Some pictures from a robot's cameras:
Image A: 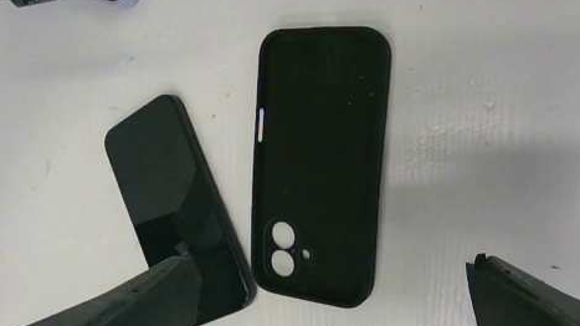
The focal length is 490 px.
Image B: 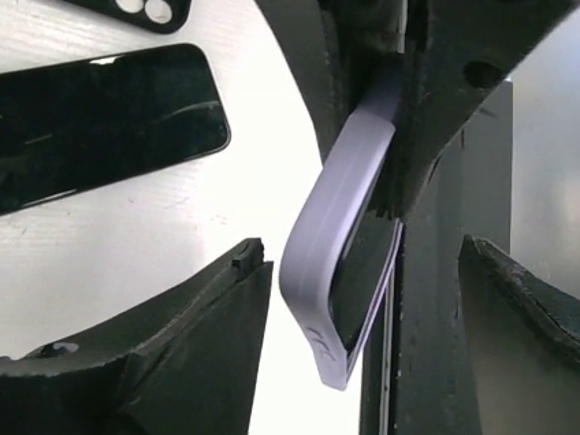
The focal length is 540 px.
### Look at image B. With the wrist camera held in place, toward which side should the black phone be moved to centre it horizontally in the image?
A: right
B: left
A: right

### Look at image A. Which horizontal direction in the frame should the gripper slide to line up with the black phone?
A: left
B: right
A: left

